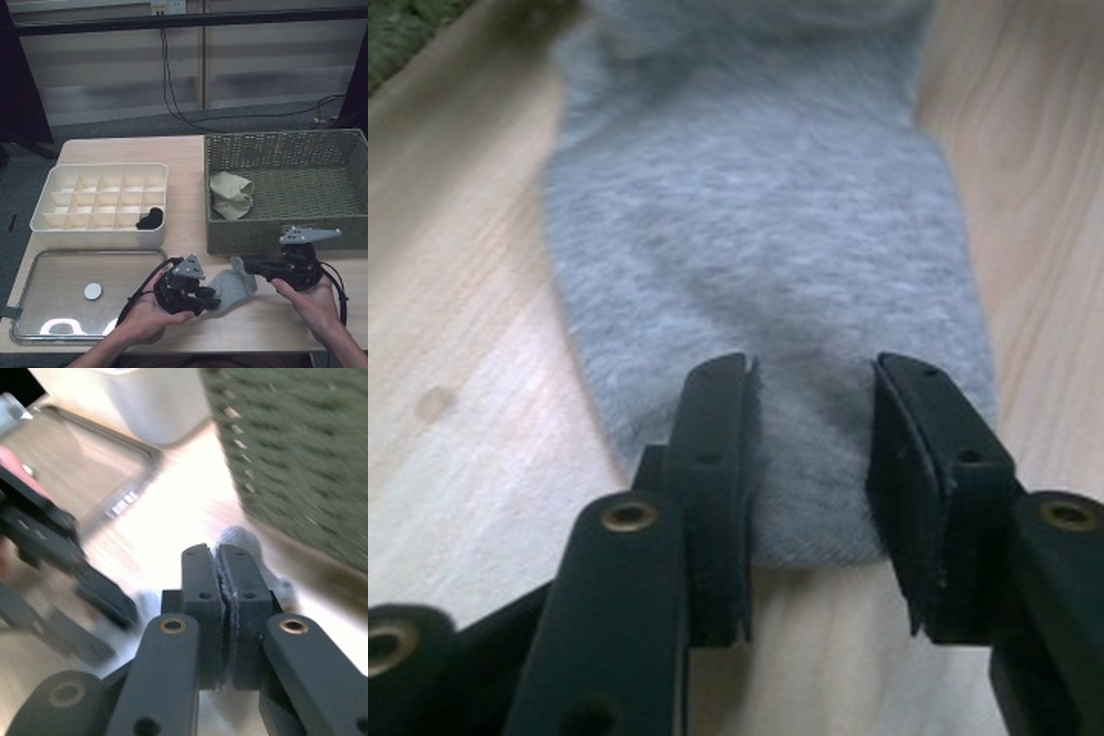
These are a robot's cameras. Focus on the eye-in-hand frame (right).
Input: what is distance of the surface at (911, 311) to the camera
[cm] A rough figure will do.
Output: Around 11 centimeters.
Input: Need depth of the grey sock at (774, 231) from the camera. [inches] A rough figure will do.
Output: Around 5 inches.
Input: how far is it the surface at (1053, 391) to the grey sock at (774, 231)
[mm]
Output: Around 65 millimeters.
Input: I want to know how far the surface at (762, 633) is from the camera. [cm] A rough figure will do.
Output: Around 10 centimeters.
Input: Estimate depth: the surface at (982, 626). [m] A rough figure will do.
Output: Around 0.07 meters.
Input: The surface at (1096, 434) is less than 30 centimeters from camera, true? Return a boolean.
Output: True
